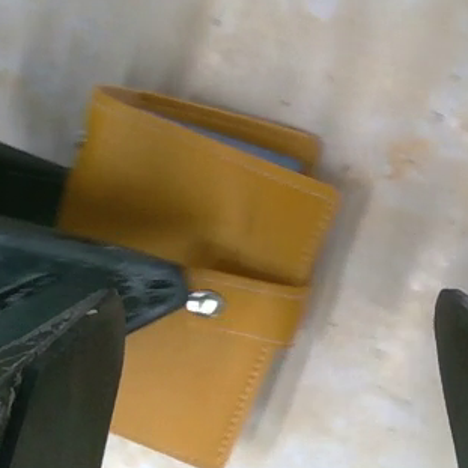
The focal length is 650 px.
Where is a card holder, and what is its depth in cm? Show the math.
Pixel: (187, 199)
Edge pixels: (128, 436), (226, 112)
Size in pixels = √((226 - 128)² + (436 - 112)²) = 338 px
True size ≈ 10.9 cm
Depth = focal length · true size / size in pixels = 650 · 10.9 / 338 = 21.0 cm
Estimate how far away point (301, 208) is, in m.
0.192
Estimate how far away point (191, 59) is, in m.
0.217
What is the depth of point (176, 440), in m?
0.209
